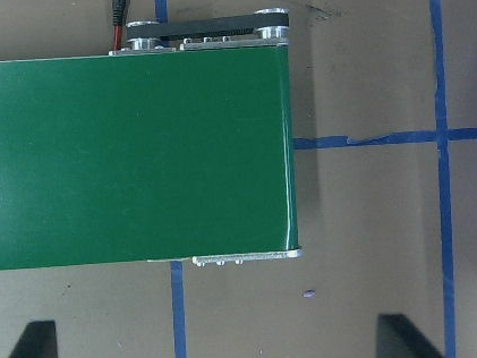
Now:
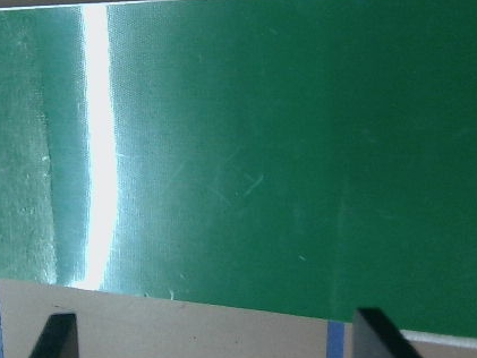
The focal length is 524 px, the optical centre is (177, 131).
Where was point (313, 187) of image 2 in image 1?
[155, 173]
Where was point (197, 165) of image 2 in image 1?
[79, 167]
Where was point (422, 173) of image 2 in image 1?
[216, 157]
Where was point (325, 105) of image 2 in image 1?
[159, 121]
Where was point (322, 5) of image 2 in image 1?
[152, 61]
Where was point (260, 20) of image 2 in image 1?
[115, 71]
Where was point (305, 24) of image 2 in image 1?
[143, 72]
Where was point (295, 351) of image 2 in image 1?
[150, 311]
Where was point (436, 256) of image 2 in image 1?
[230, 207]
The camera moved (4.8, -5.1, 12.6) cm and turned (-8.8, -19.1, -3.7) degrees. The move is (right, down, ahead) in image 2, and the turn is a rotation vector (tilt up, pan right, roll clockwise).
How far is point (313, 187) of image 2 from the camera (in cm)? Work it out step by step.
Match in image 1: (155, 173)
Lens distortion: small
With the camera's turn undone = (155, 173) rotated by (8.8, 19.1, 3.7) degrees = (334, 96)
Shift in y = 96 - 187 = -91 px
Pixels from centre = 96 - 131 = -35 px
Depth = (focal length × move down - pixels from centre × move ahead) / shift = (524 × (-5.1) - (-35) × 12.6) / (-91) = (-2672.4 - (-441)) / (-91) = -2231.4 / (-91) = 24.5 cm
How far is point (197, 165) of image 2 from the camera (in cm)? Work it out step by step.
Match in image 1: (79, 167)
Lens distortion: small
With the camera's turn undone = (79, 167) rotated by (8.8, 19.1, 3.7) degrees = (256, 85)
Shift in y = 85 - 165 = -80 px
Pixels from centre = 85 - 131 = -46 px
Depth = (focal length × move down - pixels from centre × move ahead) / shift = (524 × (-5.1) - (-46) × 12.6) / (-80) = (-2672.4 - (-579.6)) / (-80) = -2092.8 / (-80) = 26.2 cm
